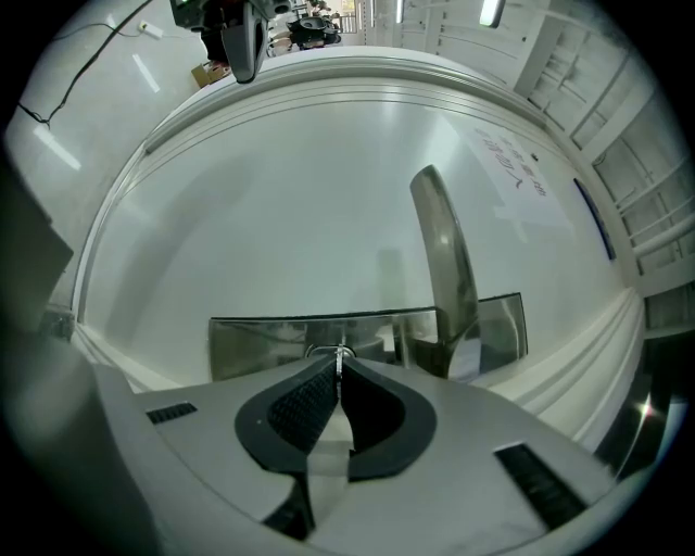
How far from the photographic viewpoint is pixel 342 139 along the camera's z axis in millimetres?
208

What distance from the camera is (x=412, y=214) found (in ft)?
0.540

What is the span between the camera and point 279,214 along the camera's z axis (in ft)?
0.560

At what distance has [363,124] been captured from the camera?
222 millimetres

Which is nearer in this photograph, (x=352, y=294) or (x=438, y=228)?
(x=438, y=228)

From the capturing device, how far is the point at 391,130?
215mm

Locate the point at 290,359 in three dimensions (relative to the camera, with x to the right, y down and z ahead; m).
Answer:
(-0.046, 0.069, 0.122)

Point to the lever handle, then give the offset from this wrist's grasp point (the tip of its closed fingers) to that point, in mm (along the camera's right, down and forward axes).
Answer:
(445, 262), offset (61, -61, -26)

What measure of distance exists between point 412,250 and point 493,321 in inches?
4.31

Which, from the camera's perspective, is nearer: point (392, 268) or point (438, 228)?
point (438, 228)

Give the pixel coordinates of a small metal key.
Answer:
(339,351)

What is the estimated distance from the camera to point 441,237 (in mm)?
84

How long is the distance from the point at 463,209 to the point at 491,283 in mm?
94

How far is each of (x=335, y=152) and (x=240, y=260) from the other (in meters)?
0.190

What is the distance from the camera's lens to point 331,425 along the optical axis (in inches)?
3.97

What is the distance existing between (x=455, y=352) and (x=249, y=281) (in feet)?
0.576

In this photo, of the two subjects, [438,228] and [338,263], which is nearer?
[438,228]

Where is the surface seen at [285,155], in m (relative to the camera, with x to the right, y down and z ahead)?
(-0.092, -0.180, 0.203)

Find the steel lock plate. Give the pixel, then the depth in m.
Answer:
(262, 342), 0.128 m

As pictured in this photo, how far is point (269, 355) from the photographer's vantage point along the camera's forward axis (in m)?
0.124
